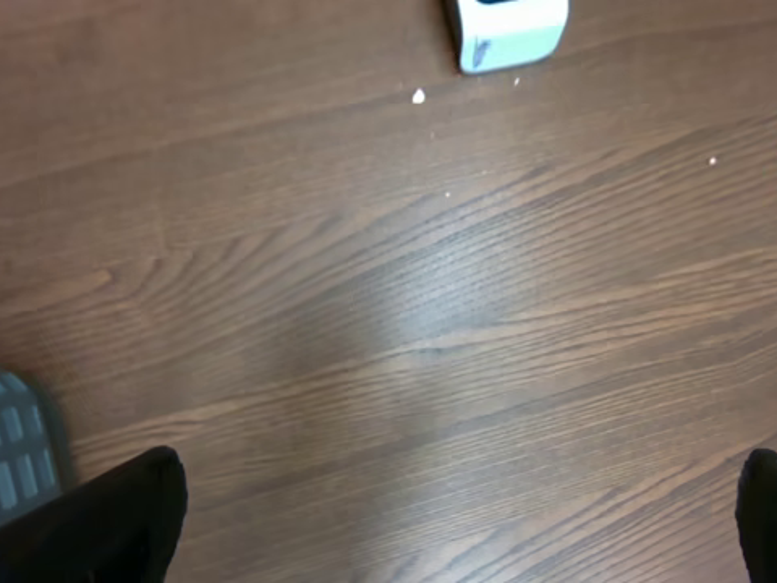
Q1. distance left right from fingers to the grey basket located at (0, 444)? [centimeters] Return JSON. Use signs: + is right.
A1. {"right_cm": -27}

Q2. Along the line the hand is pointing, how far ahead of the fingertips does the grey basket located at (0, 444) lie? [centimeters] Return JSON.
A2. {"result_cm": 17}

